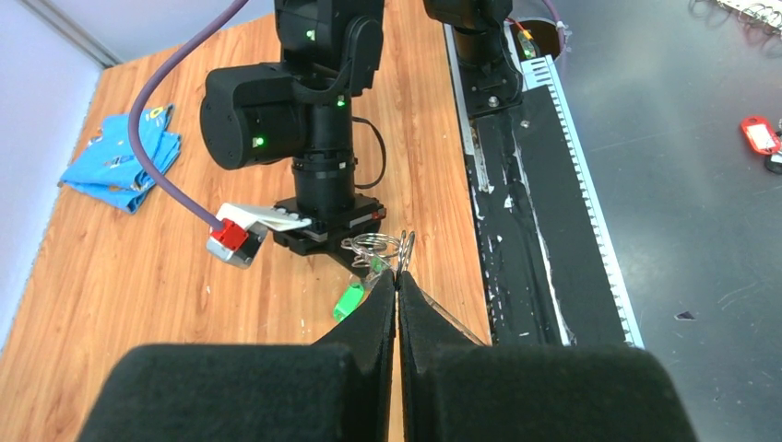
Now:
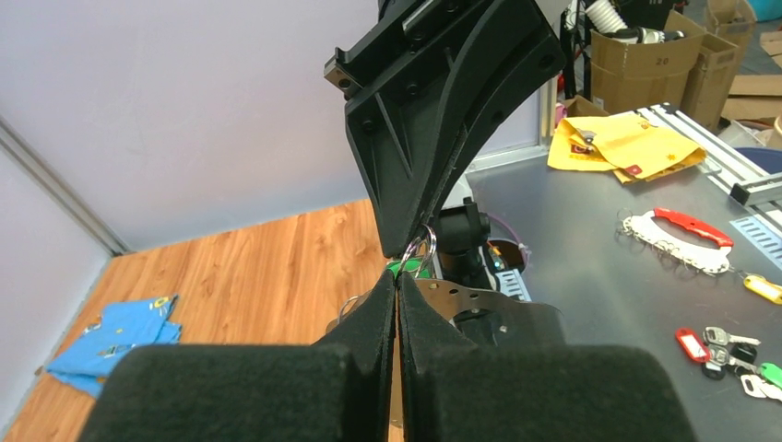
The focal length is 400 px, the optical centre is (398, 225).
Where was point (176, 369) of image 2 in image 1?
on the gripper
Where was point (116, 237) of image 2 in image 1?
[104, 49]
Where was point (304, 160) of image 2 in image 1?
out of view
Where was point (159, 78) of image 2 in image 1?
out of view
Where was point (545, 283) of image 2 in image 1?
[584, 69]
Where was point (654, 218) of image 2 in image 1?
out of view
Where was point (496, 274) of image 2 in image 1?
[523, 63]
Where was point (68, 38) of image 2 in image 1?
out of view
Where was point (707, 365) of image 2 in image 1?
[773, 157]
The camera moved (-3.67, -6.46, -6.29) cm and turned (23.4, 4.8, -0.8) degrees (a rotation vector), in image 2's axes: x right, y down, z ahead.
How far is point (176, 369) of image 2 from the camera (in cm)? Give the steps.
Same point in image 1: it moves with the camera, so can't triangulate
Depth by eye: about 3.4 cm
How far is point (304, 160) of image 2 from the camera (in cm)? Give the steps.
Same point in image 1: out of view, so can't triangulate
Depth by eye: about 85.0 cm
